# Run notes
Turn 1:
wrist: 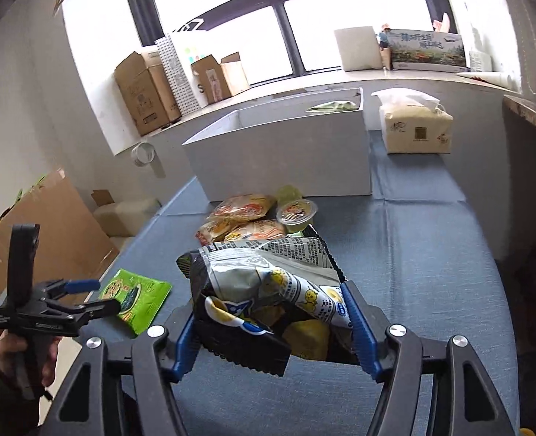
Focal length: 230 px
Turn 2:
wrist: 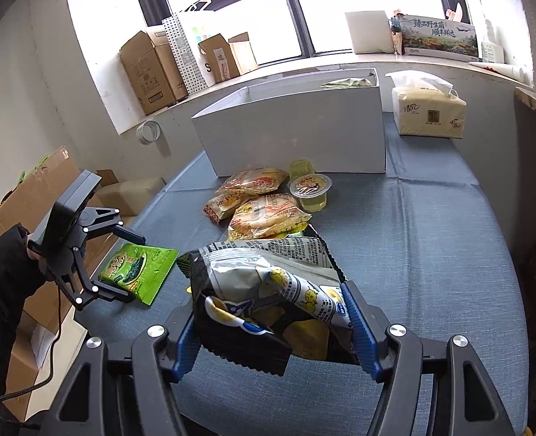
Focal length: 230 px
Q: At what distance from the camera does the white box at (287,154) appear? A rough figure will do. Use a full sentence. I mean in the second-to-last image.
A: The estimated depth of the white box at (287,154) from the camera is 302 millimeters.
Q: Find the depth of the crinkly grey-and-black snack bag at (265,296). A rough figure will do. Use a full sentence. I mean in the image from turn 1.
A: The crinkly grey-and-black snack bag at (265,296) sits 91 millimeters from the camera.
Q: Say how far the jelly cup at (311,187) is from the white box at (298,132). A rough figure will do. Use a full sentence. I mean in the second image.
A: Measured point to point, the jelly cup at (311,187) and the white box at (298,132) are 92 millimeters apart.
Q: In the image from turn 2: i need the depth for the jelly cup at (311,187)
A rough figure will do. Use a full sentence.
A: The distance between the lens and the jelly cup at (311,187) is 250 millimeters.
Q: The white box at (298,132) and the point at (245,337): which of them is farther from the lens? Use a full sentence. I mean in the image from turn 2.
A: Between the white box at (298,132) and the point at (245,337), the one lying at greater depth is the white box at (298,132).
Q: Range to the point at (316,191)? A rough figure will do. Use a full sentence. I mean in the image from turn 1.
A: The distance between the lens and the point at (316,191) is 325 millimeters.
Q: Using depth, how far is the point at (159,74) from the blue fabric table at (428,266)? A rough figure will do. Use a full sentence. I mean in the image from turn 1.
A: As the crow flies, the point at (159,74) to the blue fabric table at (428,266) is 1075 millimeters.
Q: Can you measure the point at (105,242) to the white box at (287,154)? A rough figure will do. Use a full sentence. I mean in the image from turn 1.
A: Taking depth into account, the point at (105,242) and the white box at (287,154) are 921 millimeters apart.
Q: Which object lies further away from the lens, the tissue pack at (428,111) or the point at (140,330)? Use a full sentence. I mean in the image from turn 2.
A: Comparing the point at (140,330) and the tissue pack at (428,111), the more distant object is the tissue pack at (428,111).
